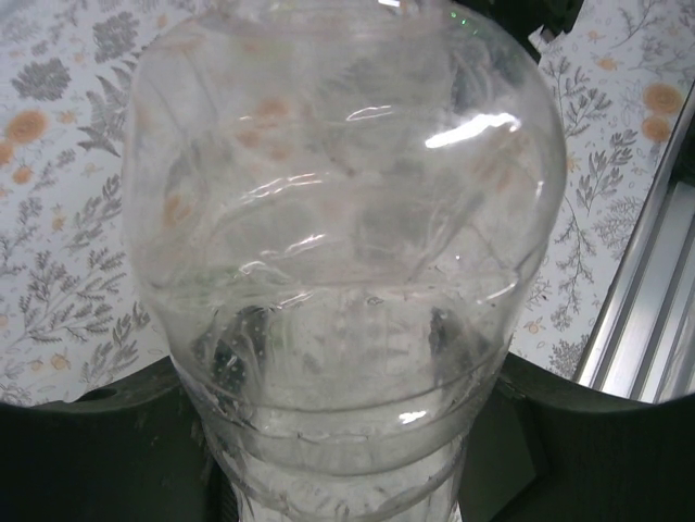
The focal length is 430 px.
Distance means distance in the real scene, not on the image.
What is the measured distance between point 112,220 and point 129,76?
170 mm

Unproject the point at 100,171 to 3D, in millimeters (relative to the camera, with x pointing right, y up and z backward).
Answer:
(-240, 89, -417)

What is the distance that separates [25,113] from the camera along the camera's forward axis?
0.440 metres

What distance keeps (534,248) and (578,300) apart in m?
0.058

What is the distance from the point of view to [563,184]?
15.96 inches

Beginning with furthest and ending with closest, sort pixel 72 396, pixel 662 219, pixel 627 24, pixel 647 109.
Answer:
1. pixel 627 24
2. pixel 647 109
3. pixel 662 219
4. pixel 72 396

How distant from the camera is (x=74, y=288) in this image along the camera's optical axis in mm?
378

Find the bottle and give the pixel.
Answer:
(342, 218)

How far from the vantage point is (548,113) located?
1.392 ft

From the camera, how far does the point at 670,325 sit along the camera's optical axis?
36.2 cm

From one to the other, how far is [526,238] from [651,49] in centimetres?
28.3

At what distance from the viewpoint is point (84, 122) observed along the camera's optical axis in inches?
17.17

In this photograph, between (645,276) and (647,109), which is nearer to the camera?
(645,276)

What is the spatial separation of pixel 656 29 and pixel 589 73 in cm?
10.4

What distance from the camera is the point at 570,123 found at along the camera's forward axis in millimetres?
430

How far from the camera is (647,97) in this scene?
17.31 inches

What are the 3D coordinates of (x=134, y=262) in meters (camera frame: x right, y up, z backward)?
(-0.190, -0.001, -0.385)

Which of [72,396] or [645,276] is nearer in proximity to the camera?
[72,396]
